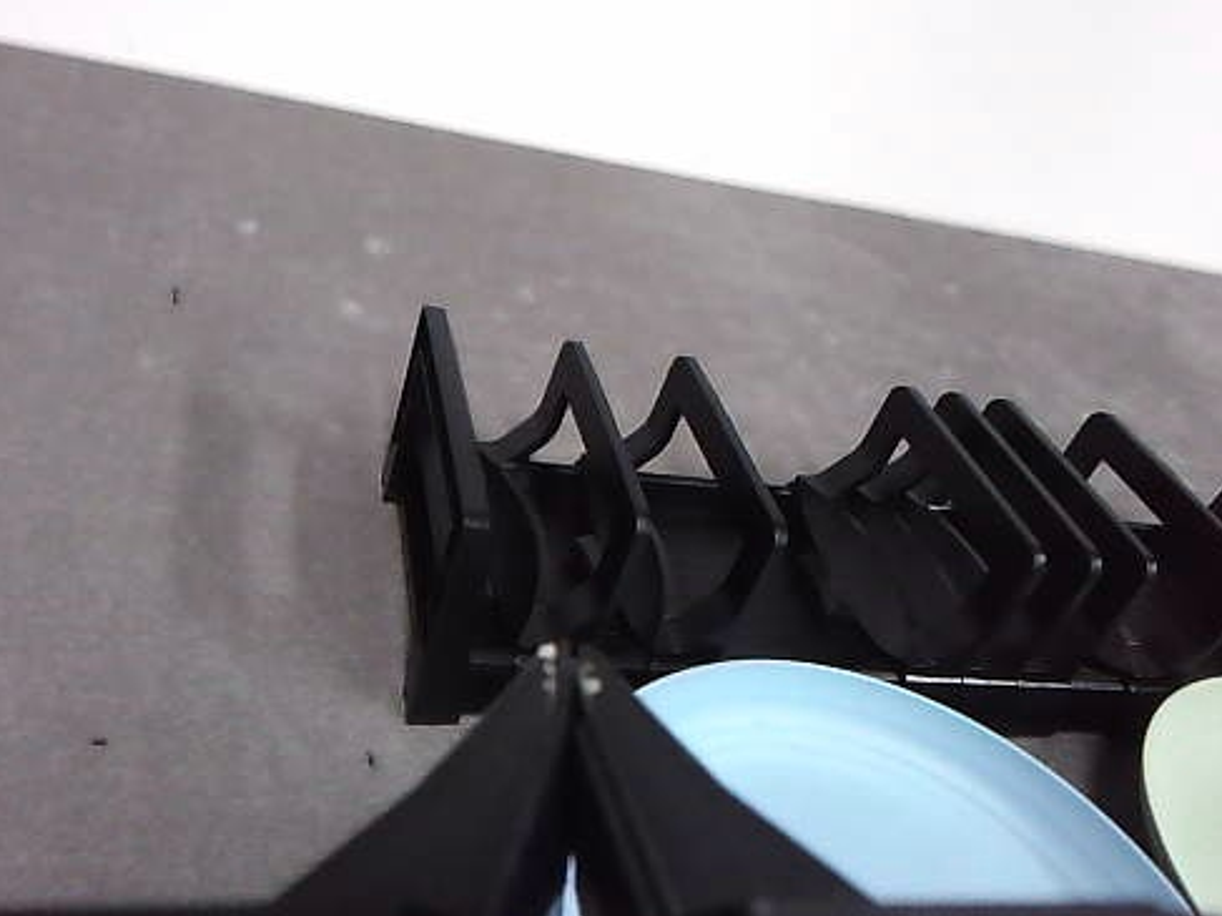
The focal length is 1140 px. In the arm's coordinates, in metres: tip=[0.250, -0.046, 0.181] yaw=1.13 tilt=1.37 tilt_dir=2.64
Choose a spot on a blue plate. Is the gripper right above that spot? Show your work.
Blue plate: pixel (879, 796)
Spot straight below the gripper: below the picture
Gap right in the picture ≈ 0.150 m
Gap up in the picture ≈ 0.166 m
Picture right, in the arm's axes = (cos(yaw), sin(yaw)) = (cos(1.13), sin(1.13)) = (0.427, 0.904)
Picture up, in the arm's axes = (-sin(yaw), cos(yaw)) = (-0.904, 0.427)
Move = gap right × picture right + gap up × picture up = 0.150 × (0.427, 0.904) + 0.166 × (-0.904, 0.427) = (-0.086, 0.206) m
Target = tip + move = (0.250, -0.046) + (-0.086, 0.206) = (0.164, 0.160) m
Distance to move = √((-0.086)² + 0.206²) = 0.223 m
Lined up (within 0.02 m)? 0.223 ≥ 0.02, so no
